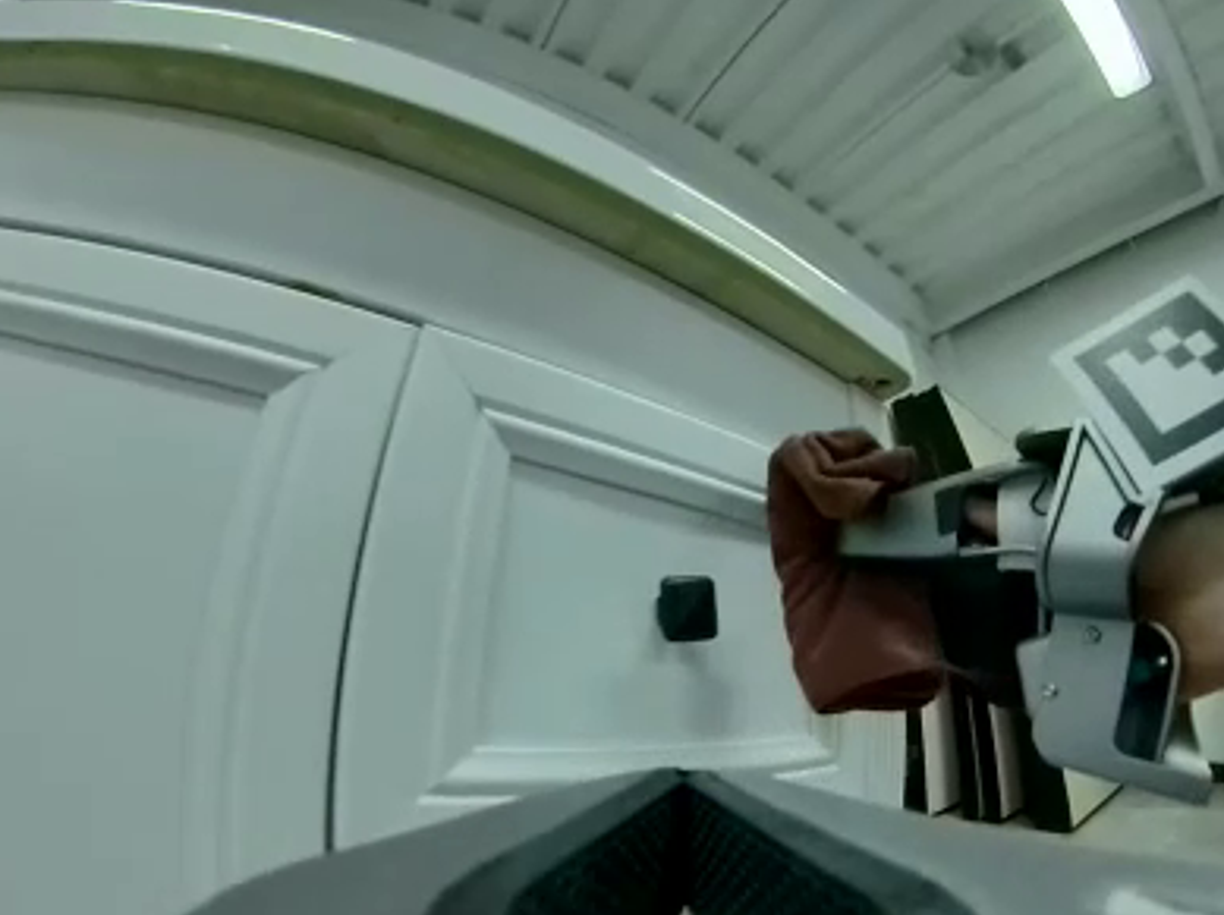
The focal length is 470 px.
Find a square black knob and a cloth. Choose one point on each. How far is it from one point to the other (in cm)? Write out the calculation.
Square black knob: pixel (687, 611), depth ≈ 22.0 cm
Cloth: pixel (863, 633), depth ≈ 20.3 cm
Offset across the image ≈ 8.0 cm
Depth offset = 22.0 - 20.3 = 1.7 cm
Straight-line distance = sqrt(offset across the image^2 + depth offset^2) = sqrt(8.0^2 + 1.7^2) = 8.2 cm
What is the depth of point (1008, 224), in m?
1.94
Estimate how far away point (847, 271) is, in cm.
224.9
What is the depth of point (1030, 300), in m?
2.17
